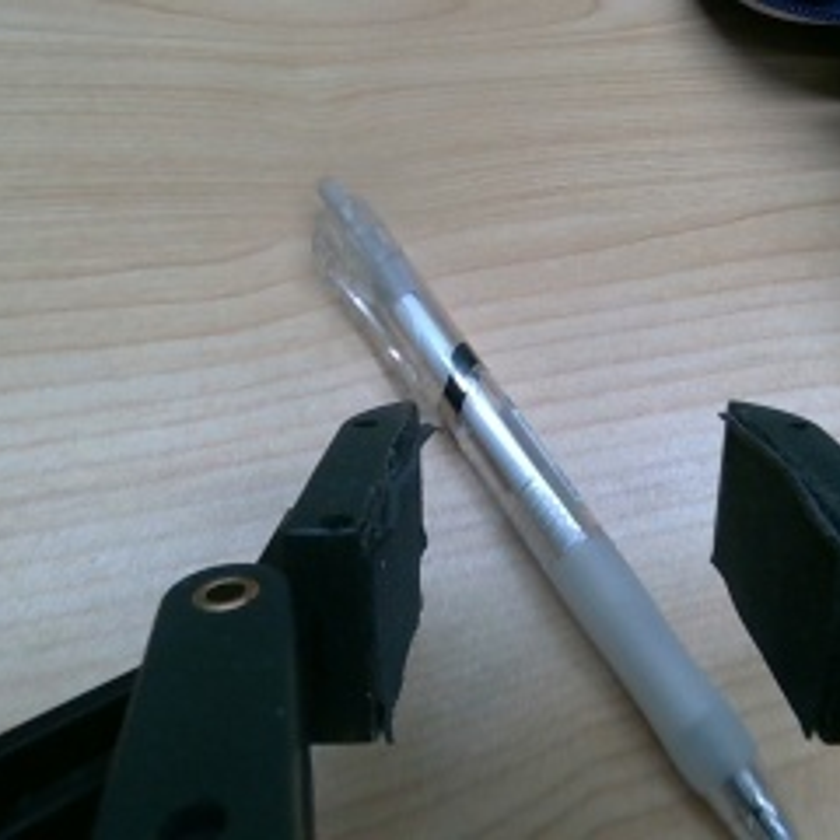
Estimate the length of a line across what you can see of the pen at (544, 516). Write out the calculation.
Physical size ≈ 1.1 cm
Edge pixels: (522, 533), (576, 494)
Size in pixels = √((576 - 522)² + (533 - 494)²) = 67 px
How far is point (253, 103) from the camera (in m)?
0.183
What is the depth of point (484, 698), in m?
0.116
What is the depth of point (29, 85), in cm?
17.5
